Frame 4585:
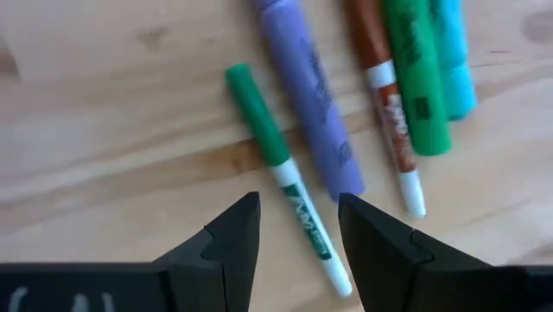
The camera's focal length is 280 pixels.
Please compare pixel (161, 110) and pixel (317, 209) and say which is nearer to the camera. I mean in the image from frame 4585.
Should be pixel (161, 110).

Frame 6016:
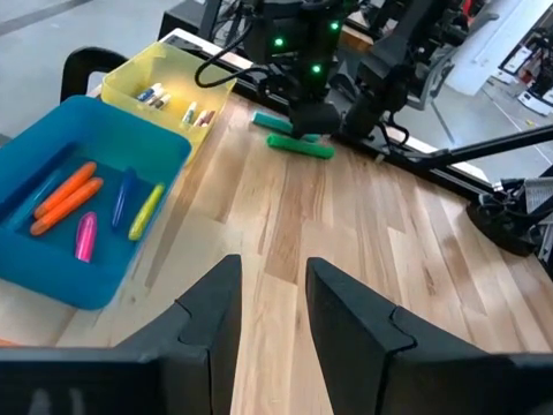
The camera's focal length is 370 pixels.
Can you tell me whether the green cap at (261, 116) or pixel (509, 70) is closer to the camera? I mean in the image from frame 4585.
The green cap at (261, 116) is the nearer one.

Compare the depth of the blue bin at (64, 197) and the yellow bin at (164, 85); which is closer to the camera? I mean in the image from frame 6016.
the blue bin

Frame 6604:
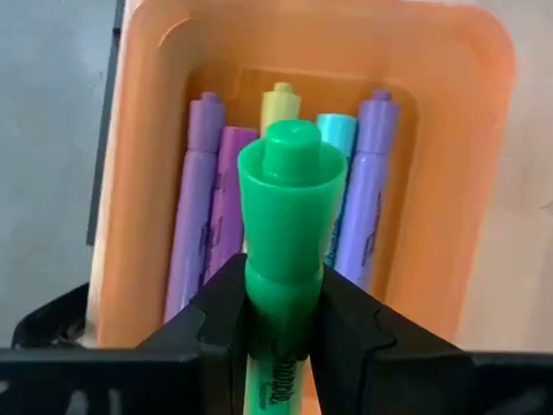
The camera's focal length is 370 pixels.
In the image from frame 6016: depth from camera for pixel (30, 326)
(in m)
Pixel (30, 326) sits about 0.247 m away.

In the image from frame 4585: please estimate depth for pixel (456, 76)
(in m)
The camera is 0.138 m from pixel (456, 76).

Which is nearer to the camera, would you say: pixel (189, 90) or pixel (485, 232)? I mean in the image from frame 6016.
The nearer one is pixel (189, 90).

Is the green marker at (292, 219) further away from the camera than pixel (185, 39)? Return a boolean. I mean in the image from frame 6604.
False

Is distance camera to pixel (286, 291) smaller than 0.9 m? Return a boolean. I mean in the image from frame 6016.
True

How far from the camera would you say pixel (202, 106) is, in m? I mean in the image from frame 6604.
0.173 m or so.

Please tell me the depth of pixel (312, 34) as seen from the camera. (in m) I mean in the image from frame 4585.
Depth: 0.130 m.

